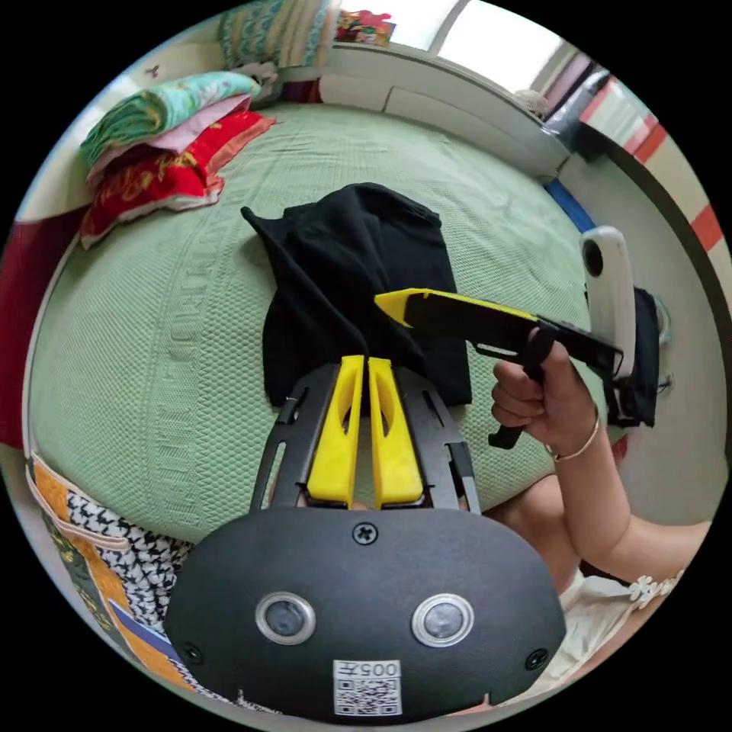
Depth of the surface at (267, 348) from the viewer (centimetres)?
22.3
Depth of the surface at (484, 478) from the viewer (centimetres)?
25.6
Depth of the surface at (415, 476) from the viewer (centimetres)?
6.7
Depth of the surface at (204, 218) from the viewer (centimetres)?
25.1
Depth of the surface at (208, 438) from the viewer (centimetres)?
18.9
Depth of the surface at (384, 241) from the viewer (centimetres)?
27.9
